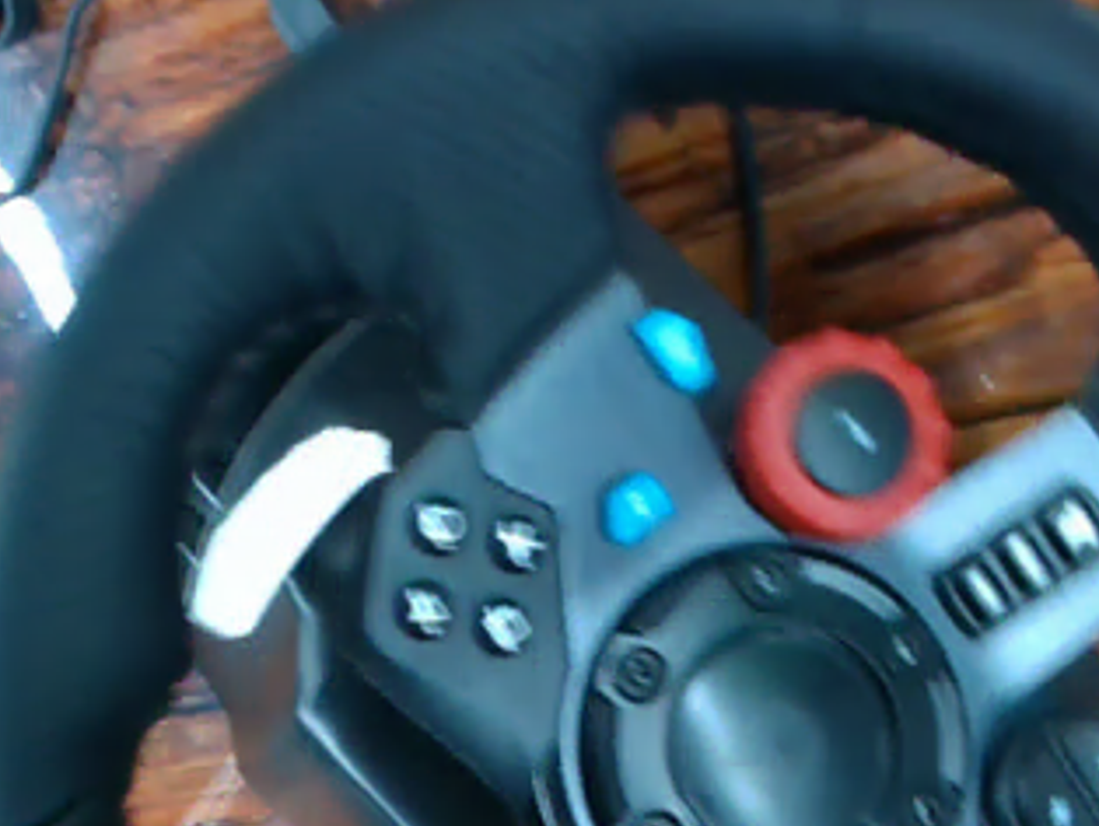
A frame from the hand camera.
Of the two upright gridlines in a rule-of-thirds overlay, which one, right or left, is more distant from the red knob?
Left
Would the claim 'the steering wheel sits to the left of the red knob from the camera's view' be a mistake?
No
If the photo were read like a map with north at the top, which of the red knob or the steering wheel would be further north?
The steering wheel
